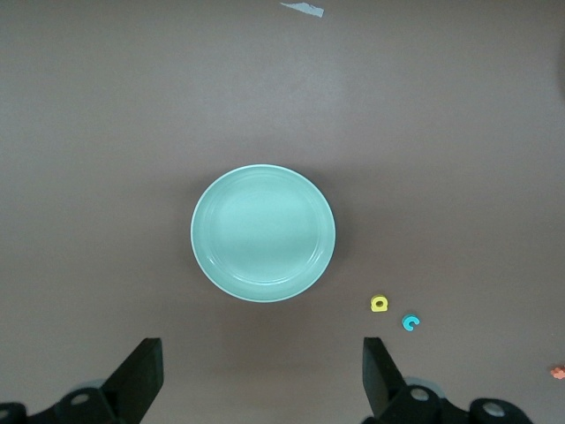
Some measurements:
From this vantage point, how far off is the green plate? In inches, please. 19.3 in
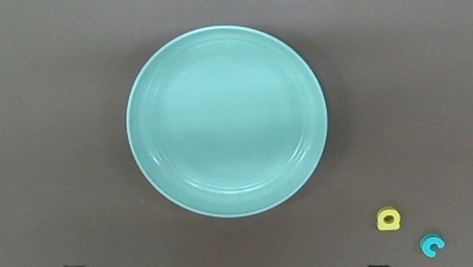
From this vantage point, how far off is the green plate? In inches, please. 19.4 in
